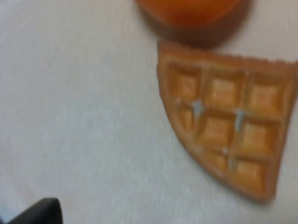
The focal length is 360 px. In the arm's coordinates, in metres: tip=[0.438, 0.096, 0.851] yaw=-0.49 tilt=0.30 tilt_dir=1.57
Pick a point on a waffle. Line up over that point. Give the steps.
Waffle: pixel (232, 132)
Spot straight below the gripper: (209, 164)
Error right in the picture ≈ 0.012 m
Error up in the picture ≈ 0.019 m
Picture right, in the arm's axes = (cos(yaw), sin(yaw)) = (cos(-0.49), sin(-0.49)) = (0.882, -0.471)
Picture up, in the arm's axes = (-sin(yaw), cos(yaw)) = (0.471, 0.882)
Move = error right * picture right + error up * picture up = 0.012 * (0.882, -0.471) + 0.019 * (0.471, 0.882) = (0.020, 0.011) m
Goal = tip + move = (0.438, 0.096) + (0.020, 0.011) = (0.458, 0.107) m
Length of the move = sqrt(0.020^2 + 0.011^2) = 0.023 m
Already lined up (within 0.02 m)? 0.023 >= 0.02, so no
